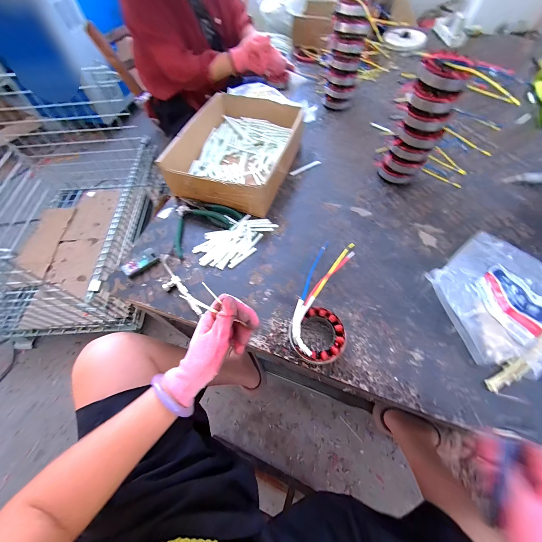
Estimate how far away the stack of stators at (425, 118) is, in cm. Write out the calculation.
Edge pixels: (453, 53), (397, 184)
True size: about 29.8 cm
Size in pixels = sqrt((453 - 397)^2 + (184 - 53)^2) = 142 px
Focal length: about 240 px
Distance = focal length * true size / size in pixels = 240 * 29.8 / 142 = 50.4 cm
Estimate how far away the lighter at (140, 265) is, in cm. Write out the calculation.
Edge pixels: (124, 274), (156, 253)
True size: about 7.6 cm
Size in pixels = sqrt((156 - 124)^2 + (274 - 253)^2) = 38 px
Distance = focal length * true size / size in pixels = 240 * 7.6 / 38 = 48.0 cm
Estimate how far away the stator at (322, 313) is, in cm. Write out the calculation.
Edge pixels: (343, 249), (331, 363)
True size: about 20.2 cm
Size in pixels = sqrt((343 - 331)^2 + (363 - 249)^2) = 115 px
Distance = focal length * true size / size in pixels = 240 * 20.2 / 115 = 42.2 cm
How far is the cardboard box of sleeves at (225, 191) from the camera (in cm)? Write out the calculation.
Edge pixels: (169, 144), (288, 173)
True size: about 30.2 cm
Size in pixels = sqrt((288 - 169)^2 + (173 - 144)^2) = 122 px
Distance = focal length * true size / size in pixels = 240 * 30.2 / 122 = 59.4 cm
